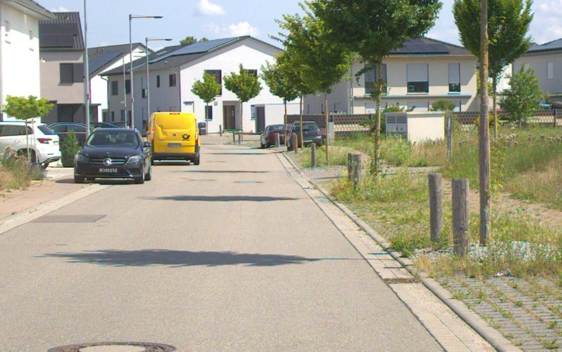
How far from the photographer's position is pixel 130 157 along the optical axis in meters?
43.6

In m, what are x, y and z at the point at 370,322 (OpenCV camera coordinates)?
(0.69, 1.12, 13.04)

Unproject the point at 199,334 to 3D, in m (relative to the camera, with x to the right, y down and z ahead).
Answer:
(-0.59, 1.14, 12.24)

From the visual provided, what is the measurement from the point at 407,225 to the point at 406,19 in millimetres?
9913

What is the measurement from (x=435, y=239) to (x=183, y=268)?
3.74 m

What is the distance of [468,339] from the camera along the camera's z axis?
12066 millimetres

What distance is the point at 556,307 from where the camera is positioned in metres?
13.6

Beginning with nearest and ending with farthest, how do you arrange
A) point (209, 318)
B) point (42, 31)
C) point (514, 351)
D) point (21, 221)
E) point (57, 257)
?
point (514, 351)
point (209, 318)
point (57, 257)
point (21, 221)
point (42, 31)

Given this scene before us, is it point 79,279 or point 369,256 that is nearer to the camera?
point 79,279

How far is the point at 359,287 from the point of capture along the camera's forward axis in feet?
52.1

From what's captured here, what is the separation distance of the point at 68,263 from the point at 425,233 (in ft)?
17.2

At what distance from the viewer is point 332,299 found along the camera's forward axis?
14729 mm

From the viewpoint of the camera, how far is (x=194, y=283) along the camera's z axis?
1613 centimetres

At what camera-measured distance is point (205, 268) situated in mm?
17814

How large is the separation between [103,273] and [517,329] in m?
5.99

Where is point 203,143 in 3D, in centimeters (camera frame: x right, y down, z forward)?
(-289, -120, 6326)

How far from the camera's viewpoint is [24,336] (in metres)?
12.1

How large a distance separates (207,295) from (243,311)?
1287 millimetres

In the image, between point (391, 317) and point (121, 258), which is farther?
point (121, 258)

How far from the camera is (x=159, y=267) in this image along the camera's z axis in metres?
17.9

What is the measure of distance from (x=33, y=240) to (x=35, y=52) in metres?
43.3

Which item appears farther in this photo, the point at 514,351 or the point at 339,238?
the point at 339,238

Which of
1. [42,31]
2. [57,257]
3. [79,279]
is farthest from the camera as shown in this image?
[42,31]
